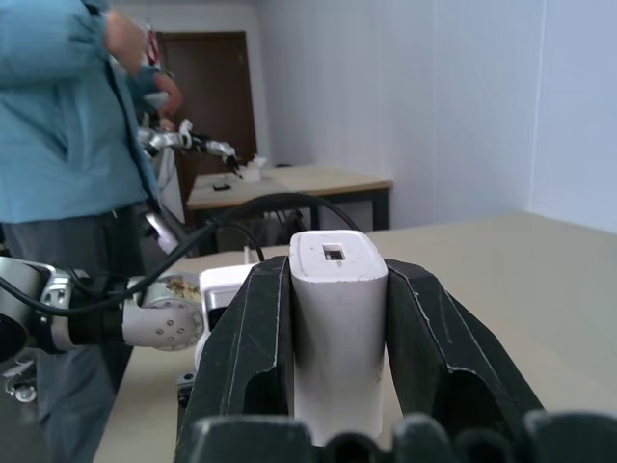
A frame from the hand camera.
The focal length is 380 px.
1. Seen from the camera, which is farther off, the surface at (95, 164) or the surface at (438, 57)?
surface at (438, 57)
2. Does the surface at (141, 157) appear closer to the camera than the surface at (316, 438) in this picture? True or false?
false
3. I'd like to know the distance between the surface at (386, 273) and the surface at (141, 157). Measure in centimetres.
97.7
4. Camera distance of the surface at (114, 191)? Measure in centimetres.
87.6
